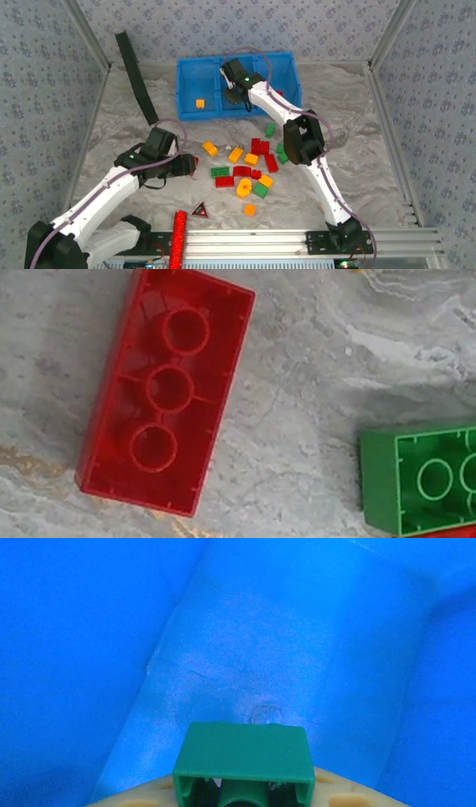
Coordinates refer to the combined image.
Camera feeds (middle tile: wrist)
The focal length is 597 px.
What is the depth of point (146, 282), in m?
0.158
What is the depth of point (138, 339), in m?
0.159
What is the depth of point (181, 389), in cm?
16.0
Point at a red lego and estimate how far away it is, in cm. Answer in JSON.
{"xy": [166, 385], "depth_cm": 16.2}
